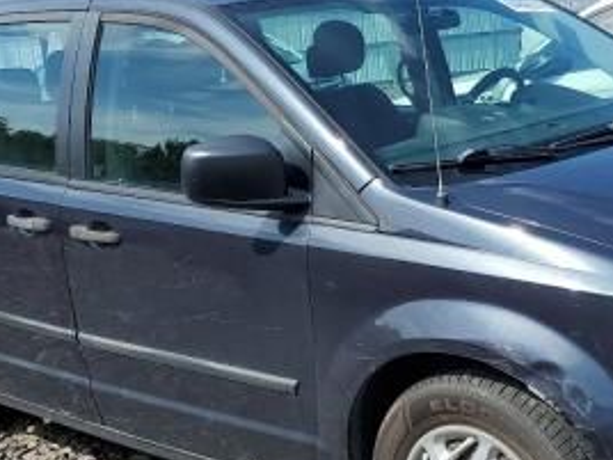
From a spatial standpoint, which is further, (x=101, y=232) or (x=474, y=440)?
(x=101, y=232)

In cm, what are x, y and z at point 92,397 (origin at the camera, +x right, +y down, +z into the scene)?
(-73, 57, 413)

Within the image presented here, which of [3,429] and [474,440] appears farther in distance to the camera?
[3,429]

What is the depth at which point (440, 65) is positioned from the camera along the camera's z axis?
3862 millimetres

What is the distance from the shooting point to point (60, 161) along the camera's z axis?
13.5 ft

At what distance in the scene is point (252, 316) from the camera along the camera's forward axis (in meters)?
3.46

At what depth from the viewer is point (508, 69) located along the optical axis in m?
3.87

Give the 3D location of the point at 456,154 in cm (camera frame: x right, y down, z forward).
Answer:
(42, -21, 332)

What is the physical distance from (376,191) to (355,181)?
0.25 feet

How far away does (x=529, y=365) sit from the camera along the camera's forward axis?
278 centimetres

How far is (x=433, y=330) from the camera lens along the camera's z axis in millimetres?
2958

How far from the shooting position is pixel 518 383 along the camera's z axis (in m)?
2.88

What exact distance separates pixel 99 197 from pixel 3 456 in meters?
1.58

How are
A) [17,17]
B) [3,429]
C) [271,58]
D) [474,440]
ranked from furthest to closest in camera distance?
[3,429]
[17,17]
[271,58]
[474,440]

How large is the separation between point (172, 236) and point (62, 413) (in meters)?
1.05

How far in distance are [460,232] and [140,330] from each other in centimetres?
130

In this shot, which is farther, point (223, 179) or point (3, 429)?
point (3, 429)

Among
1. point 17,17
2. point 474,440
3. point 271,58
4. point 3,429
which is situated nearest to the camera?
point 474,440

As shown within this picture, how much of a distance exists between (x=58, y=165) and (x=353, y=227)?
135 centimetres

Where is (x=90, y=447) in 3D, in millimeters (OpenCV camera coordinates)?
(-882, 894, 4940)

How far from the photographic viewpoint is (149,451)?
401 centimetres

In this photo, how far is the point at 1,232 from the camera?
4.33 meters

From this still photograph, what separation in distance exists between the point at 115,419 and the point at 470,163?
5.23ft
